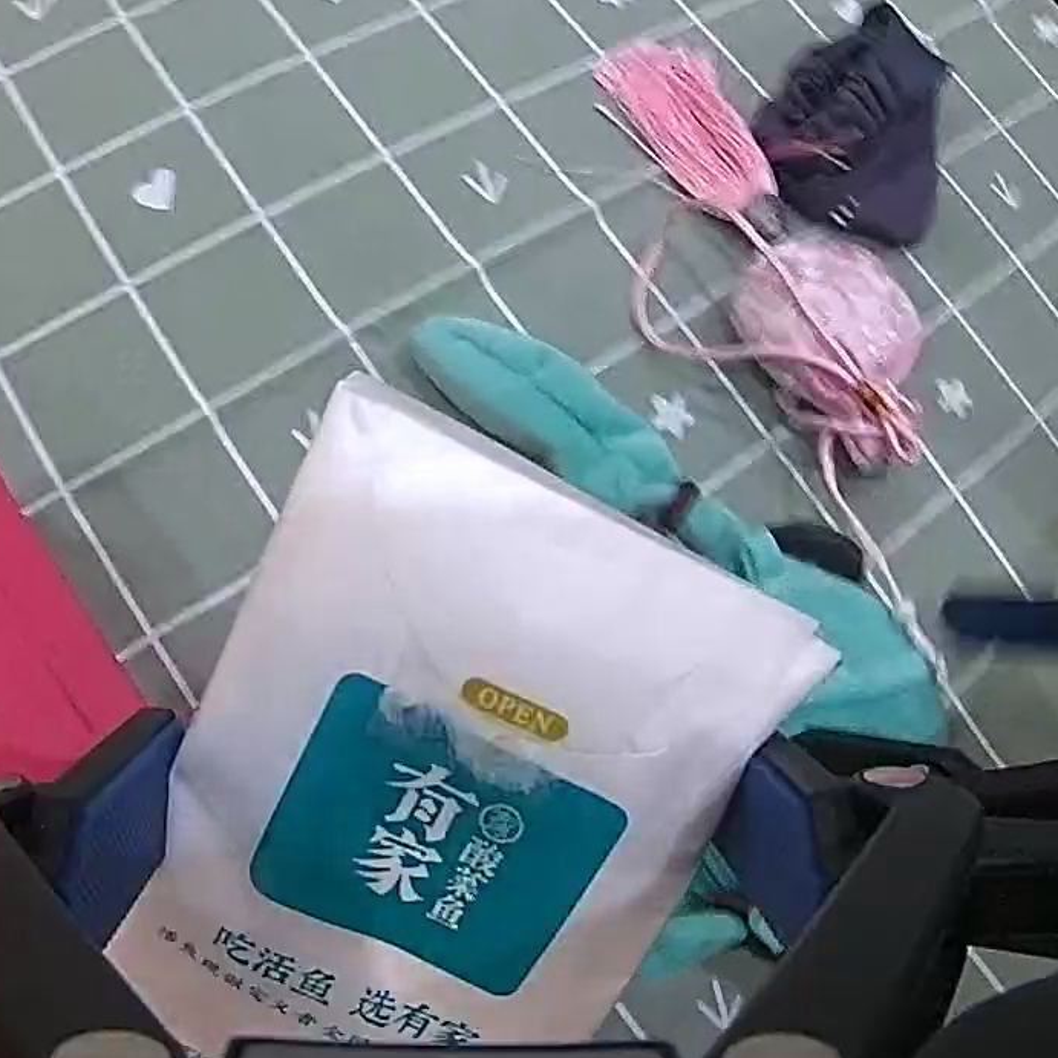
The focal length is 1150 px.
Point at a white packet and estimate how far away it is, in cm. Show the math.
Location: (484, 709)
Opposite edges: (214, 674), (661, 921)
Size in pixels = sqrt((661 - 214)**2 + (921 - 674)**2) = 511 px
True size ~ 5.8 cm
Depth = focal length * true size / size in pixels = 1150 * 5.8 / 511 = 13.1 cm
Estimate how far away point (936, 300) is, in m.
0.37
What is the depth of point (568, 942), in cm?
12.3
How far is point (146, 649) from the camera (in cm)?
29.1
